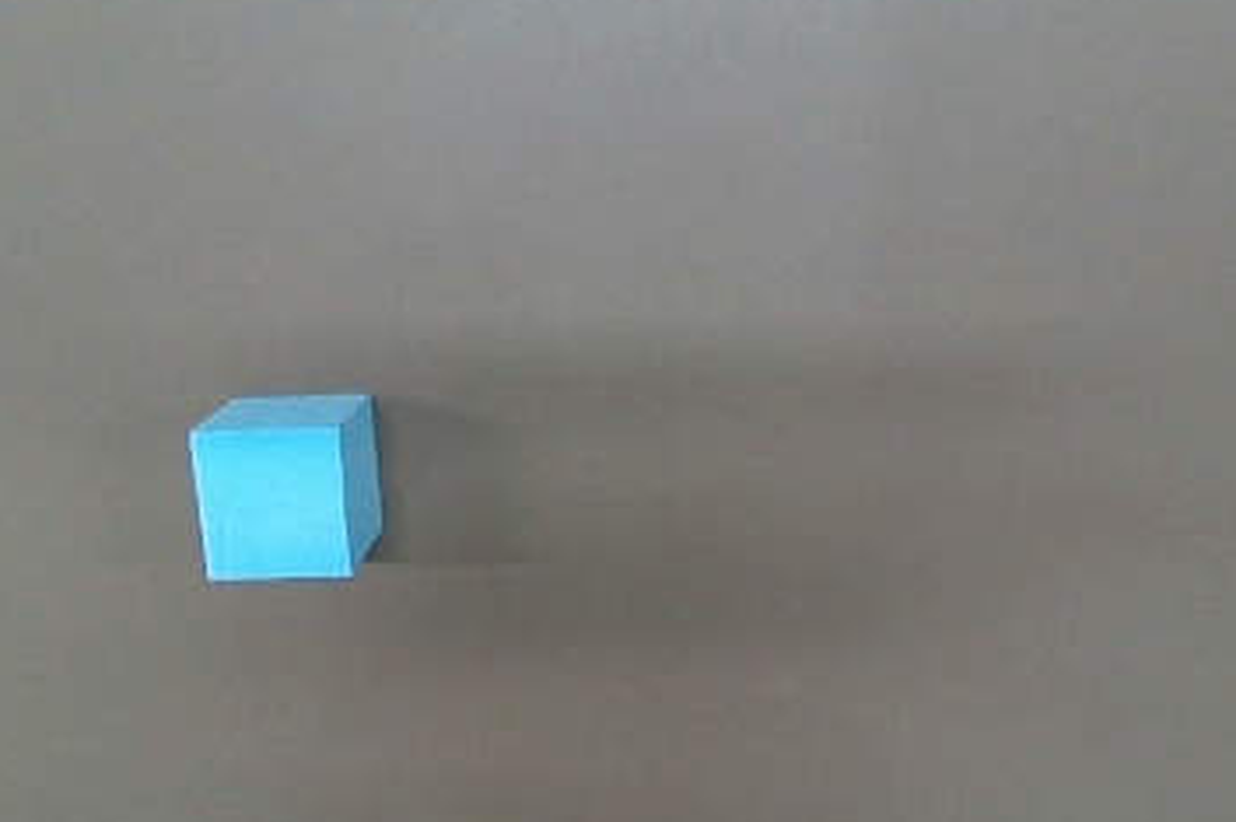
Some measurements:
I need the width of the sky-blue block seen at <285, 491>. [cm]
7.6 cm.
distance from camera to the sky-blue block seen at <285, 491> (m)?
0.529 m.
